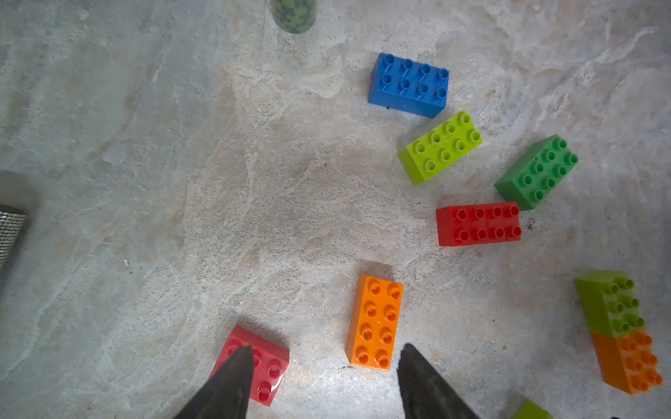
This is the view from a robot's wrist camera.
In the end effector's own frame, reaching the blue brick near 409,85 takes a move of 67 mm right, 93 mm up and 153 mm forward.
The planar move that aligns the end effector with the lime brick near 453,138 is 105 mm right and 56 mm up.
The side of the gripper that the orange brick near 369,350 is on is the right.
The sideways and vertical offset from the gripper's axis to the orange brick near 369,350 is 32 mm right and 71 mm down.
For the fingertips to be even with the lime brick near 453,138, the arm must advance 139 mm.
